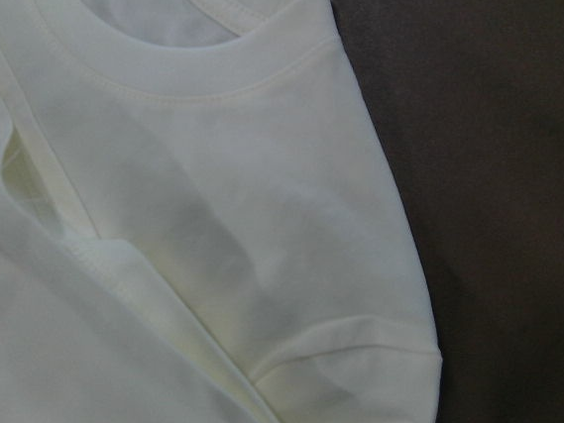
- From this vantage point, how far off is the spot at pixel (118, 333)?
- about 183 mm
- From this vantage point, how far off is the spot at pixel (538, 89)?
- about 150 mm
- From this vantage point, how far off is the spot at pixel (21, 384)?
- about 196 mm
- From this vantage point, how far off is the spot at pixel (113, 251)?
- about 188 mm
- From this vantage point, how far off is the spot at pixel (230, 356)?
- about 171 mm
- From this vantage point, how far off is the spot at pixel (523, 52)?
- about 152 mm
